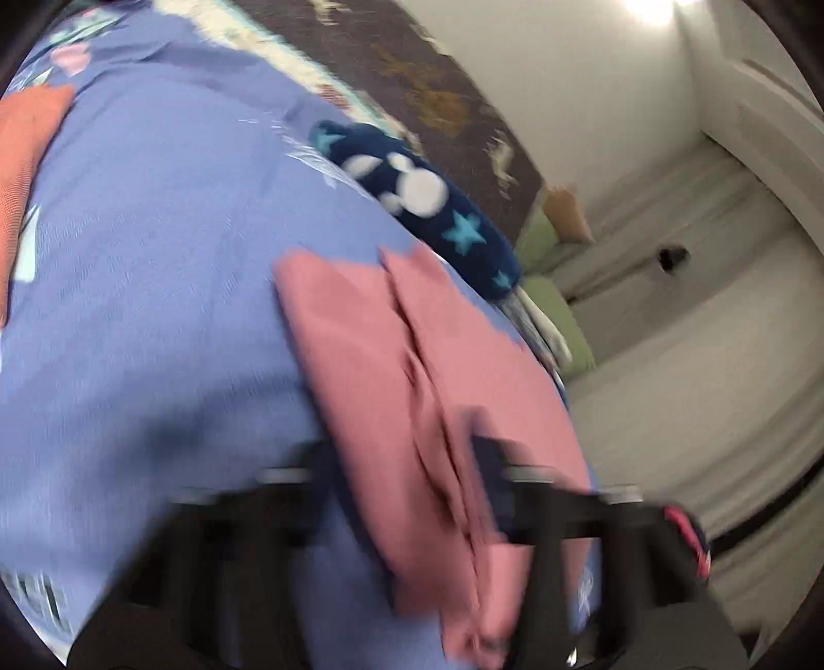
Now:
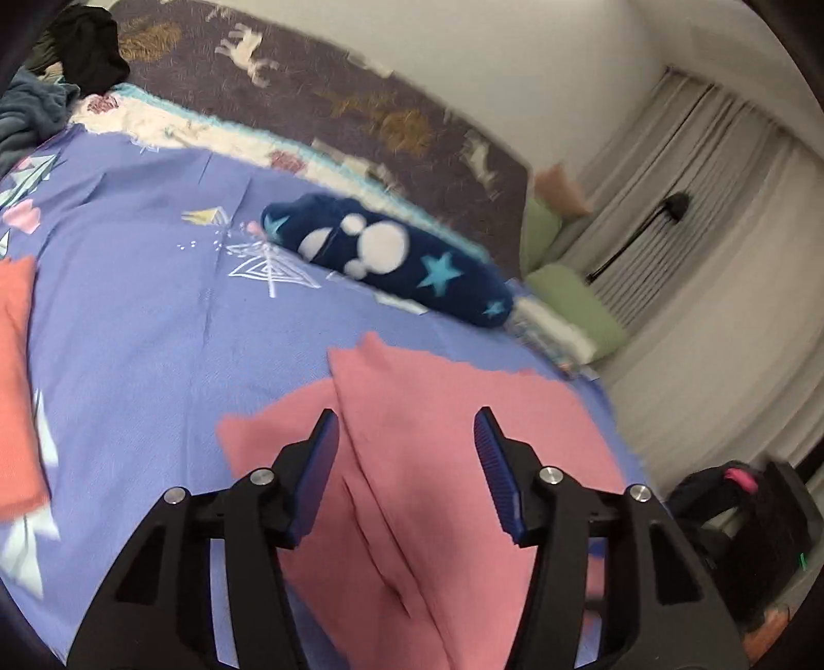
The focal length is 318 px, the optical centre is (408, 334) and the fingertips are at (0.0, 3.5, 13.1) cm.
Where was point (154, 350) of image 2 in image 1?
[198, 190]
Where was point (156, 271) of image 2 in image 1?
[211, 129]
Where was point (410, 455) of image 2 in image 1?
[453, 362]
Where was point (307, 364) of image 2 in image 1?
[359, 250]
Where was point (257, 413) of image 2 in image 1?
[327, 260]
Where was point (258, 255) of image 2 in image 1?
[311, 154]
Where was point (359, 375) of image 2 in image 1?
[407, 276]
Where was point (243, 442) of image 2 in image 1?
[316, 278]
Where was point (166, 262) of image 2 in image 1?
[219, 128]
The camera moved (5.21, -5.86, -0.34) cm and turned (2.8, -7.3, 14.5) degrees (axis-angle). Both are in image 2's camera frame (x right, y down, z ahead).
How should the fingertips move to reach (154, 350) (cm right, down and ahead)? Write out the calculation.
Same point in image 1: (198, 190)
Lens distortion: too large to triangulate
Depth ≈ 16.6 cm
Right of the camera ≈ -17.4 cm
Down from the camera ≈ 1.1 cm
From the fingertips = (right, down, depth) - fingertips = (-17.4, 1.1, 16.6) - (0.0, 3.5, 13.1) = (-17.4, -2.4, 3.5) cm
Between the fingers? no
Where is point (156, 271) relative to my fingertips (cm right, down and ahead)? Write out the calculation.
Same point in image 1: (211, 129)
Lens distortion: significant, but it mostly cancels in the depth
Corrected for the turn = (211, 129) rotated by (-2.8, 7.3, -14.5) degrees = (229, 209)
Shift in x = 229 - 156 = 73 px
Pixels from centre = 229 - 408 = -179 px
Depth = (focal length * move right - pixels from centre * move ahead) / shift = (318 * 5.21 - (-179) * (-0.34)) / 73 = (1656.78 - 60.86) / 73 = 1595.92 / 73 = 21.9 cm
Right of the camera ≈ -23.0 cm
Down from the camera ≈ -5.8 cm
From the fingertips = (right, down, depth) - fingertips = (-23.0, -5.8, 21.9) - (0.0, 3.5, 13.1) = (-23.0, -9.3, 8.8) cm
Between the fingers? no
